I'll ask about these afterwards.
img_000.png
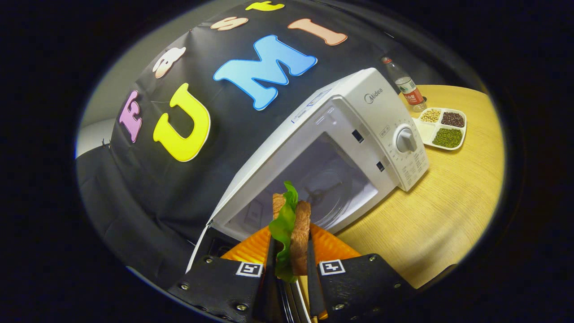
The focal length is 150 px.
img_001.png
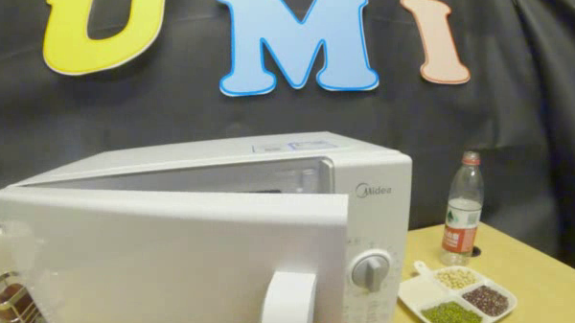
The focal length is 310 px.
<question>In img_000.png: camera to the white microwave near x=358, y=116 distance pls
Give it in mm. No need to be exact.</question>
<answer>The distance from the camera to the white microwave near x=358, y=116 is 149 mm.</answer>
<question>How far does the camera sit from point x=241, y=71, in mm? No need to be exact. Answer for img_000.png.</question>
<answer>The range from the camera to point x=241, y=71 is 416 mm.</answer>
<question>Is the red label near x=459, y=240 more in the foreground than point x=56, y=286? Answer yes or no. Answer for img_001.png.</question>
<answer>no</answer>
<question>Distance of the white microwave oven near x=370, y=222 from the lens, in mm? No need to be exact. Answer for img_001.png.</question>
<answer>The white microwave oven near x=370, y=222 has a depth from the camera of 270 mm.</answer>
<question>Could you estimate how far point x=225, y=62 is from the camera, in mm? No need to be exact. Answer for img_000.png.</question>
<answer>In camera coordinates, point x=225, y=62 has a depth of 394 mm.</answer>
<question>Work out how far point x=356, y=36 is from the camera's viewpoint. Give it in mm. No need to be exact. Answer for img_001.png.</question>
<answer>The distance from the camera to point x=356, y=36 is 667 mm.</answer>
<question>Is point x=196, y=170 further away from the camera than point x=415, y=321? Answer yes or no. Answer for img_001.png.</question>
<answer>no</answer>
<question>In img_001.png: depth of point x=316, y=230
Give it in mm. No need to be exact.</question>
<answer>Point x=316, y=230 appears at a camera distance of 126 mm.</answer>
